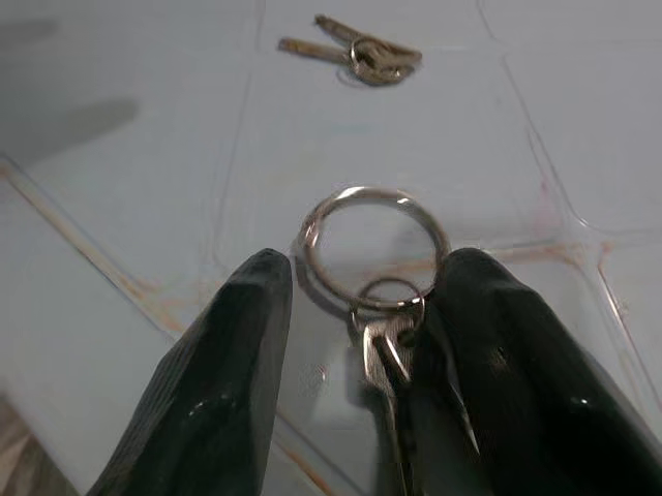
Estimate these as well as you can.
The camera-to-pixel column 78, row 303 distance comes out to 104 mm.
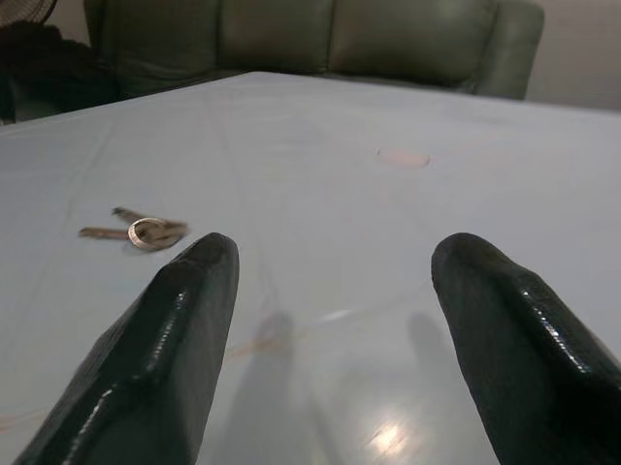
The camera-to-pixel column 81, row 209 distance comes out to 249 mm.
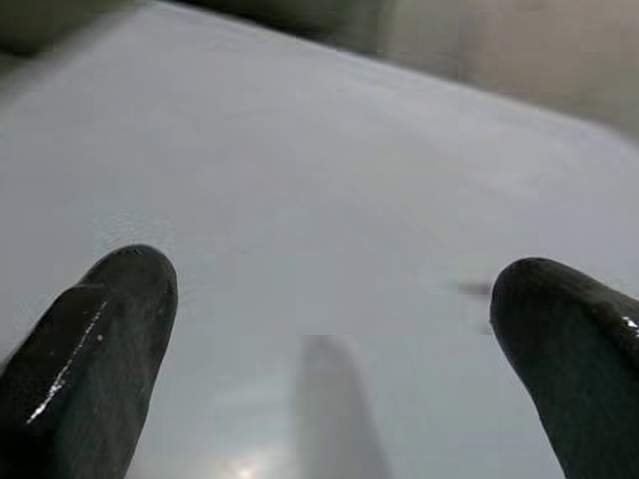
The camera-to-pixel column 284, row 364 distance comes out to 167 mm.
